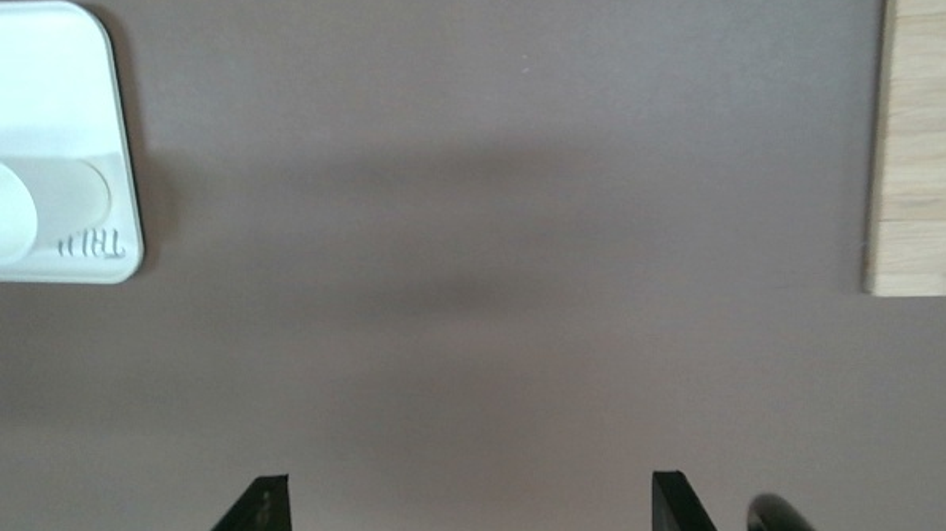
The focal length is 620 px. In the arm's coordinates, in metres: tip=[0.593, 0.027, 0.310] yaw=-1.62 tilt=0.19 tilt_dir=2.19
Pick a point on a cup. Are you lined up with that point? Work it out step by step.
Cup: pixel (51, 197)
Where the gripper would land: (555, 243)
Gap right in the picture ~ -0.358 m
Gap up in the picture ~ 0.042 m
Picture right, in the arm's axes = (cos(yaw), sin(yaw)) = (cos(-1.62), sin(-1.62)) = (-0.049, -0.999)
Picture up, in the arm's axes = (-sin(yaw), cos(yaw)) = (0.999, -0.049)
Move = gap right * picture right + gap up * picture up = -0.358 * (-0.049, -0.999) + 0.042 * (0.999, -0.049) = (0.059, 0.356) m
Target = tip + move = (0.593, 0.027) + (0.059, 0.356) = (0.652, 0.383) m
Distance to move = sqrt(0.059**2 + 0.356**2) = 0.361 m
Lined up (within 0.02 m)? 0.361 >= 0.02, so no
